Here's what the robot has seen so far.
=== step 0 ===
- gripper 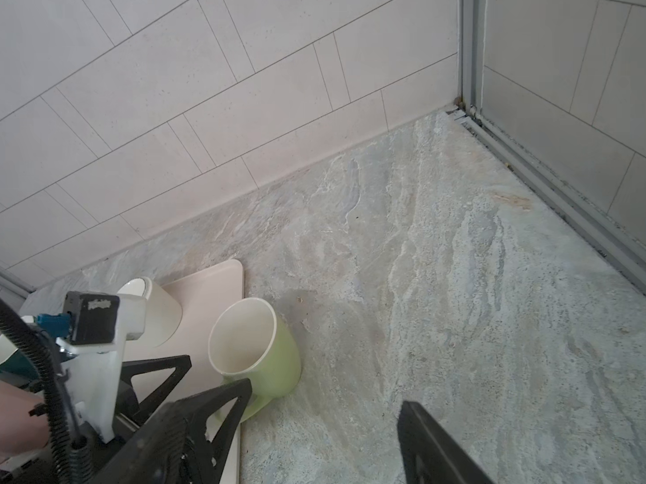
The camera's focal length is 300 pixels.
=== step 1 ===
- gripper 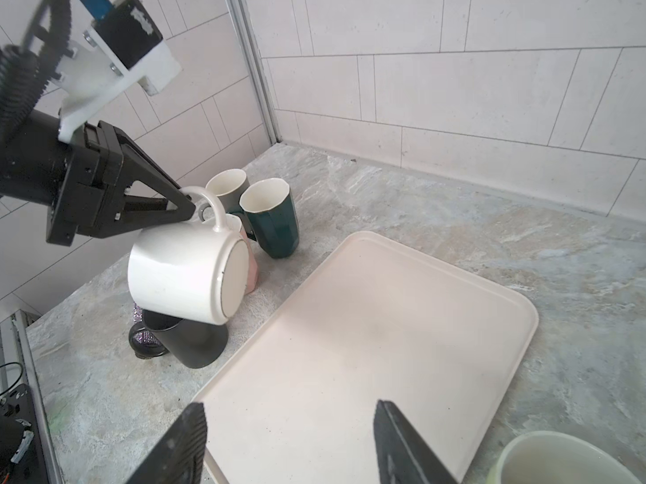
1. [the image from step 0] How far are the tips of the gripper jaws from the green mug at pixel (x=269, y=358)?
around 205 millimeters
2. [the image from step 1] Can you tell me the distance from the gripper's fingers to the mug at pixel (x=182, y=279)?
around 173 millimeters
